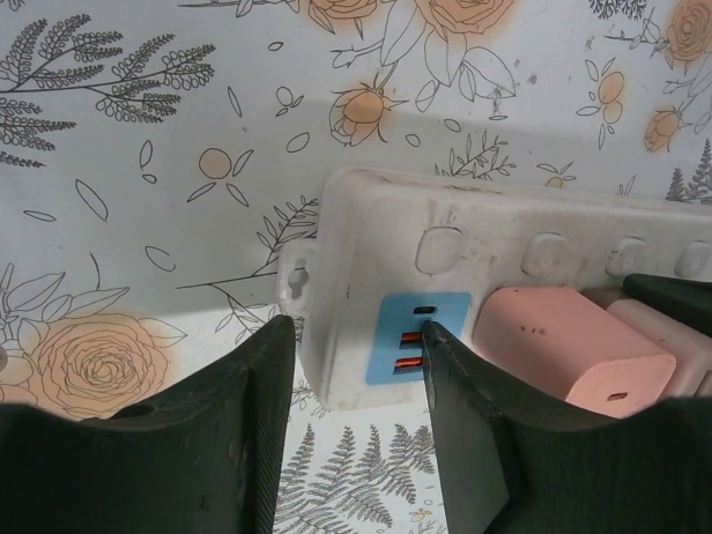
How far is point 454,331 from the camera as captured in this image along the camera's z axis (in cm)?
15.2

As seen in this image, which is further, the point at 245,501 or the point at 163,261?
the point at 163,261

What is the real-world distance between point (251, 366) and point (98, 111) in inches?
3.12

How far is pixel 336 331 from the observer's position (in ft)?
0.44

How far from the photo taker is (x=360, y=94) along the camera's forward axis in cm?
14.1

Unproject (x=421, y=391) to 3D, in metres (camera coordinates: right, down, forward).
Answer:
(0.023, 0.044, 0.159)

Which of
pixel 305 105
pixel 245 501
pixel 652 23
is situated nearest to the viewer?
pixel 245 501

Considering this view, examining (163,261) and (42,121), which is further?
(163,261)

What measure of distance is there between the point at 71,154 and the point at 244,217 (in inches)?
1.94

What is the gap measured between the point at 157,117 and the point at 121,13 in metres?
0.03

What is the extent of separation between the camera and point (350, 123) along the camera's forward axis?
0.14 m

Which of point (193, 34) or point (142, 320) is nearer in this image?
point (193, 34)

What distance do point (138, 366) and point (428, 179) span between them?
0.12 m

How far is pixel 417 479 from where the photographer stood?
0.23 meters

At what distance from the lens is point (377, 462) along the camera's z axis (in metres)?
0.21

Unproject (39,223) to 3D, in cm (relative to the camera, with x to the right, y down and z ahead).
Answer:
(-8.7, -1.2, 12.3)

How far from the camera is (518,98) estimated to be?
6.41 inches

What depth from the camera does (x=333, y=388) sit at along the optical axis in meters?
0.14

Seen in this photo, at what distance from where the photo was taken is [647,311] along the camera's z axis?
153mm

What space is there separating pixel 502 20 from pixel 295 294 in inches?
4.51

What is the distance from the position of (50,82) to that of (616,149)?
0.662 ft

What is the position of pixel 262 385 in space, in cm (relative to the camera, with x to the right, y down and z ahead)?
(-2.1, 2.7, 10.2)

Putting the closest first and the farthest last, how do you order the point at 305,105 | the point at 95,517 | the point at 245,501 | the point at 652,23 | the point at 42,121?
the point at 95,517
the point at 245,501
the point at 42,121
the point at 305,105
the point at 652,23
